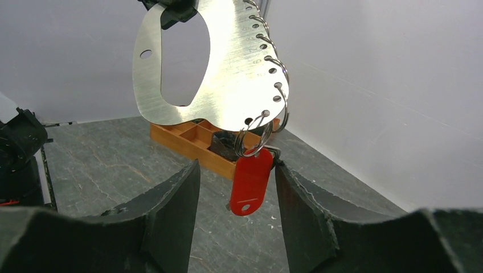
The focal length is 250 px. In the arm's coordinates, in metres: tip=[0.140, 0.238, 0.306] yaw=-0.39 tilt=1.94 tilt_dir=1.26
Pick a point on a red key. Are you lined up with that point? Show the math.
Red key: at (254, 166)
Where the gripper would land if it went straight down: (237, 164)
Error right in the image ~ 0.006 m
Error up in the image ~ -0.017 m
Image right, in the arm's axes = (cos(yaw), sin(yaw)) = (cos(-0.39), sin(-0.39)) = (0.925, -0.380)
Image up, in the arm's axes = (-sin(yaw), cos(yaw)) = (0.380, 0.925)
Move = error right * image right + error up * image up = 0.006 * (0.925, -0.380) + (-0.017) * (0.380, 0.925) = (-0.001, -0.018) m
New position = tip + move = (0.140, 0.238) + (-0.001, -0.018) = (0.139, 0.220) m
Length of the move = sqrt((-0.001)**2 + (-0.018)**2) = 0.018 m
Lined up (within 0.02 m)? 0.018 < 0.02, so yes
